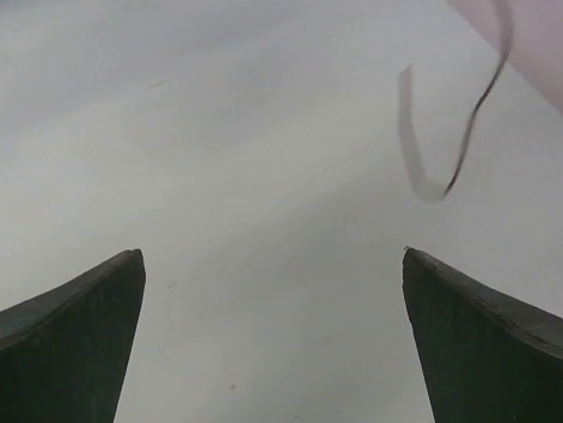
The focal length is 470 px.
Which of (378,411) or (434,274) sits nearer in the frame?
(434,274)

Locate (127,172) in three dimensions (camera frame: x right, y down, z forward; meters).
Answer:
(-0.158, -0.040, 0.477)

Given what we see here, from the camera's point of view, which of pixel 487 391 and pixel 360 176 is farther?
pixel 360 176

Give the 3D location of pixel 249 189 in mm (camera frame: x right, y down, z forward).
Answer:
(-33, -22, 473)

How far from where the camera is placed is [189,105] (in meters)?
0.517

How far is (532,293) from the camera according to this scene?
43.3 centimetres

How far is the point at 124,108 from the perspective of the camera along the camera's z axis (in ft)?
1.685

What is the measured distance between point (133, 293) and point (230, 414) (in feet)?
0.911

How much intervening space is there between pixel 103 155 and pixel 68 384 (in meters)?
0.424

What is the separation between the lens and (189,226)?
1.482ft

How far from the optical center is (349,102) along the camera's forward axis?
527mm

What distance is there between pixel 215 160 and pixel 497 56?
36.7 centimetres

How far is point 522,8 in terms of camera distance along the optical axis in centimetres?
52.0

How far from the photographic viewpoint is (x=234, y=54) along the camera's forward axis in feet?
1.817

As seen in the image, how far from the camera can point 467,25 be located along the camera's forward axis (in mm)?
589

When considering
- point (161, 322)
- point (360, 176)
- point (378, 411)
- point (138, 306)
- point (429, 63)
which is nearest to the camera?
point (138, 306)

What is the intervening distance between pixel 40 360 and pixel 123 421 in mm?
332

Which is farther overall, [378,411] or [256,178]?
[256,178]

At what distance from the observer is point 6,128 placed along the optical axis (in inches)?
19.58

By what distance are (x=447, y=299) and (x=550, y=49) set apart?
1.687 feet

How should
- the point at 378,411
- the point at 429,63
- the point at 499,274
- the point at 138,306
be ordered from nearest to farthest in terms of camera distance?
the point at 138,306, the point at 378,411, the point at 499,274, the point at 429,63

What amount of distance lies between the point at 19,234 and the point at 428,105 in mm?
449

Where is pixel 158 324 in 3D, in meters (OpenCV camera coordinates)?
(-0.108, 0.099, 0.409)
